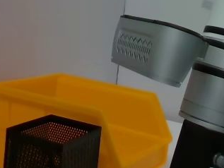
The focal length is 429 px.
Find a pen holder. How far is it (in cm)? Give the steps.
Location: (50, 156)
Edges: (4, 154), (98, 154)
Apparent size = 98 - 4 = 94 px
Real size ≈ 9.6 cm
Depth = focal length * real size / apparent size = 429 * 9.6 / 94 = 43.8 cm
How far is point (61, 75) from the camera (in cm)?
69.6
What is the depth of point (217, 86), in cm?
38.8
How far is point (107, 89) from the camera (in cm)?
65.6
